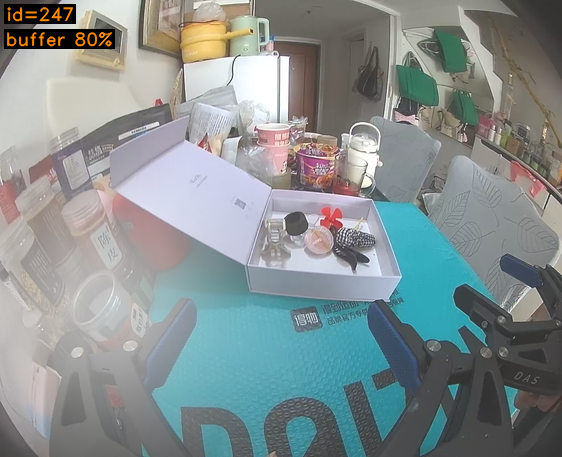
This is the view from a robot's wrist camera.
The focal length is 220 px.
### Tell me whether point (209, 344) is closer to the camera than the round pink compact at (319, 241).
Yes.

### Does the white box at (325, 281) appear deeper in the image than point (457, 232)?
No.

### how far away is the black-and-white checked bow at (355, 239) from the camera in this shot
36.6 cm.

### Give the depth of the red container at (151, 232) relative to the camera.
29.4 cm.

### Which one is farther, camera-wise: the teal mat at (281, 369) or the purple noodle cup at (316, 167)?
The purple noodle cup.

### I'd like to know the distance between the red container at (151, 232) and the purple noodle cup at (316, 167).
43.3 cm.

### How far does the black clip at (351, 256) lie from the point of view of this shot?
35.4 cm.

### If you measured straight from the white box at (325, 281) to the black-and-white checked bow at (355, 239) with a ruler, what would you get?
12.0 cm.

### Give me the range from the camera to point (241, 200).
36.4 cm.

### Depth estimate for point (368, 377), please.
21.1 cm.

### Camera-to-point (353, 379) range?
21.3 cm.

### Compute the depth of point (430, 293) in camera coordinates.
30.7 cm.

